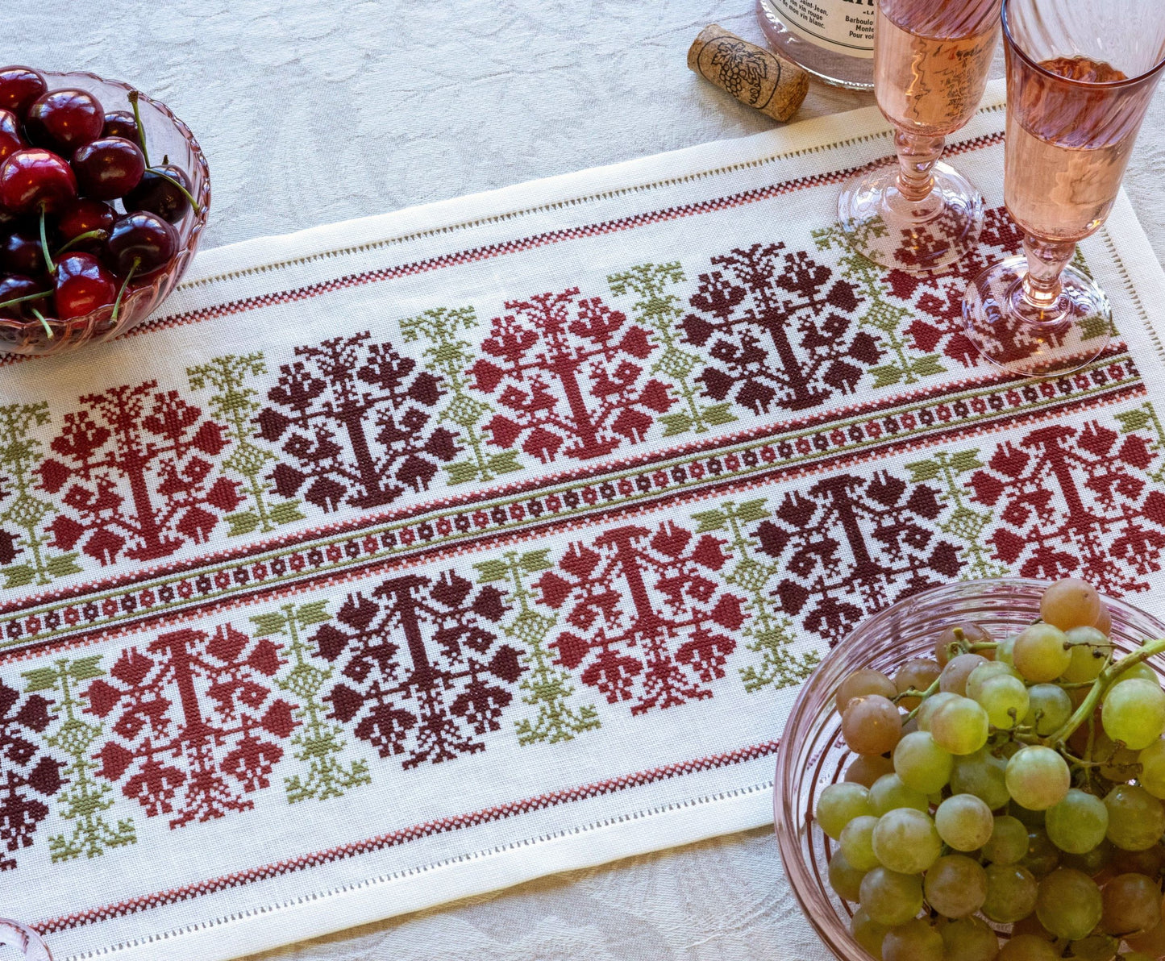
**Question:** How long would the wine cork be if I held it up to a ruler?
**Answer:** Roughly 4.4 cm.

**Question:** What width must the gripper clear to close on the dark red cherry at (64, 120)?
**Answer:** About 2.6 cm.

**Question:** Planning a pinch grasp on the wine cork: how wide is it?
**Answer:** Around 2.0 cm, I'd say.

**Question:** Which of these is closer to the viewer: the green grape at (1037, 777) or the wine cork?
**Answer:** That's the green grape.

